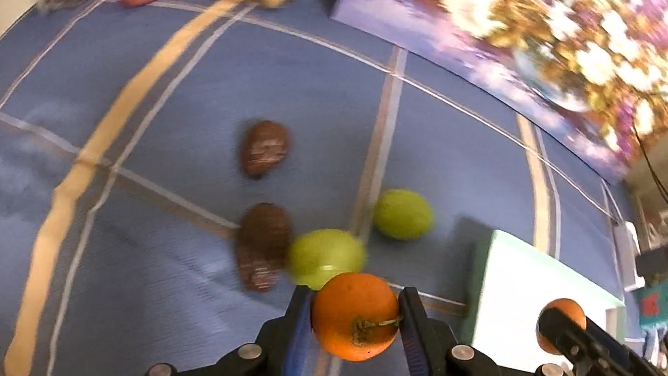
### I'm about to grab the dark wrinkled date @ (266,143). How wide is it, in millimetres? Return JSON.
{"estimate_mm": 43}

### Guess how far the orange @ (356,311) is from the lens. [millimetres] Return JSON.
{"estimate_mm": 100}

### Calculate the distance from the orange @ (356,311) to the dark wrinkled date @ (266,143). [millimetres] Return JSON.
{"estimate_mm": 149}

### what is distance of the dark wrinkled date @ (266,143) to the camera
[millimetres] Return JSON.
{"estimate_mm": 207}

